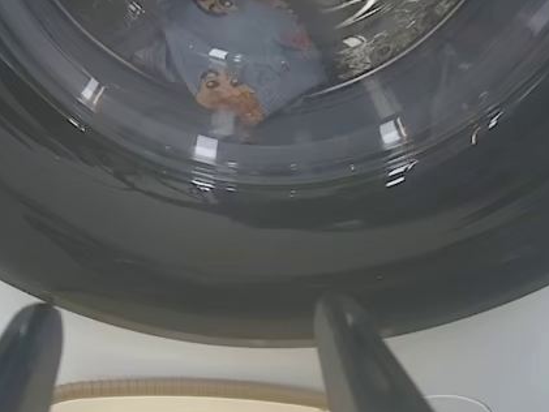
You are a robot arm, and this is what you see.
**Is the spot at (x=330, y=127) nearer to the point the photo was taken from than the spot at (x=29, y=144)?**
No.

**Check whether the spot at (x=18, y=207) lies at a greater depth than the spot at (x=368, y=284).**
No.

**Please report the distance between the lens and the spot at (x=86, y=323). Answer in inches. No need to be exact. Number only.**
16

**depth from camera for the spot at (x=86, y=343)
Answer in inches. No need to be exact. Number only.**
16

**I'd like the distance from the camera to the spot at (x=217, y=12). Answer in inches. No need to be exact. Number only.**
15

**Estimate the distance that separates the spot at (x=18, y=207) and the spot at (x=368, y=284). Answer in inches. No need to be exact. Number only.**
7

